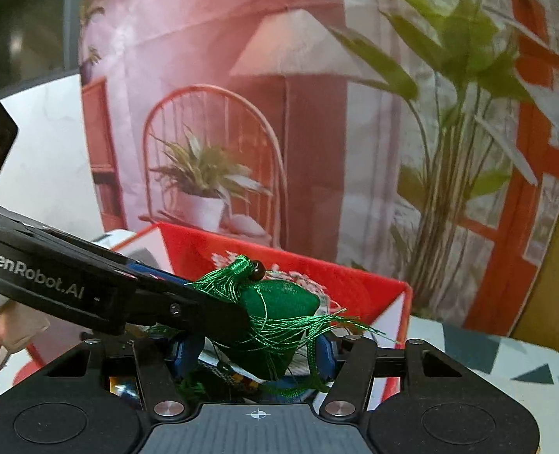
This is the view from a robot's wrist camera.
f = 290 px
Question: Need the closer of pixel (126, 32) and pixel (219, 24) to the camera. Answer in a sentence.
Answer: When pixel (126, 32) and pixel (219, 24) are compared by distance to the camera, the closer is pixel (219, 24).

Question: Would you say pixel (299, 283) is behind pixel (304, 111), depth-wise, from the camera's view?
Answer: no

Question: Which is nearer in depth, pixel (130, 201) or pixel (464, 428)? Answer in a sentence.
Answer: Depth-wise, of pixel (130, 201) and pixel (464, 428), the nearer is pixel (464, 428).

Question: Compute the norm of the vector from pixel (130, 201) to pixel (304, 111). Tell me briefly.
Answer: Straight-line distance, pixel (130, 201) to pixel (304, 111): 65.5 cm.

